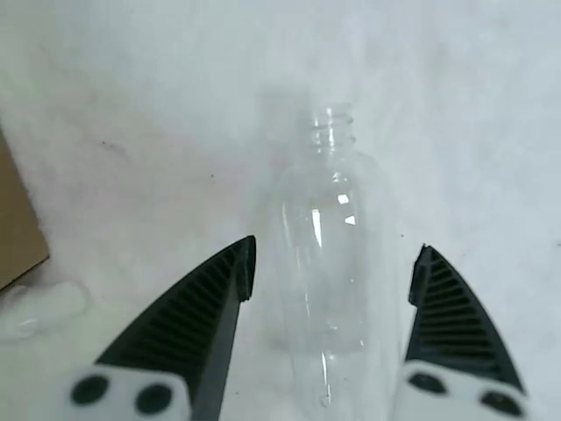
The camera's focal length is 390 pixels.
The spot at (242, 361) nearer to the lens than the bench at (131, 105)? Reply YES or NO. NO
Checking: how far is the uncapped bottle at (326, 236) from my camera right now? 16.4 centimetres
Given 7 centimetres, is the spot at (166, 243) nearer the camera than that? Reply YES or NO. NO
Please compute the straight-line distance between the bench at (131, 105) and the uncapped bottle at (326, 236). 9.4 centimetres
